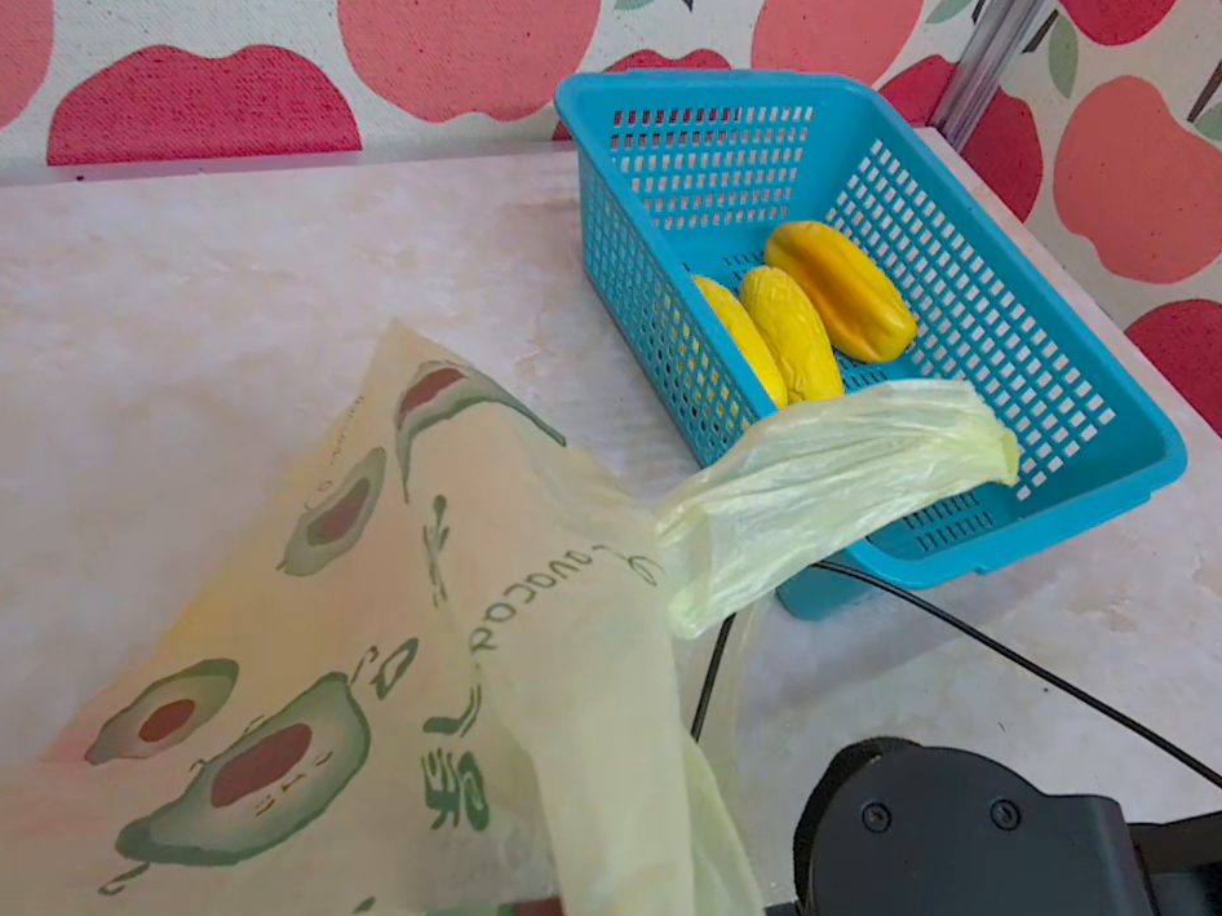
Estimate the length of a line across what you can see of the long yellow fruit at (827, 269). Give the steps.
True size ~ 11.3 cm
Edges: (790, 223), (897, 356)
Size in the image = sqrt((897 - 790)**2 + (356 - 223)**2) = 171 px
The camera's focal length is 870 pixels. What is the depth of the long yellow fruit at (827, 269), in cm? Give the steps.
Depth = focal length * true size / size in the image = 870 * 11.3 / 171 = 57.5 cm
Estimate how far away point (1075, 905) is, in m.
0.17
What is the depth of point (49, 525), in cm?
37.6
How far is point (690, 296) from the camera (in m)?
0.43
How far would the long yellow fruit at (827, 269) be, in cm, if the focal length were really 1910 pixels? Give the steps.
Depth = focal length * true size / size in the image = 1910 * 11.3 / 171 = 126.2 cm
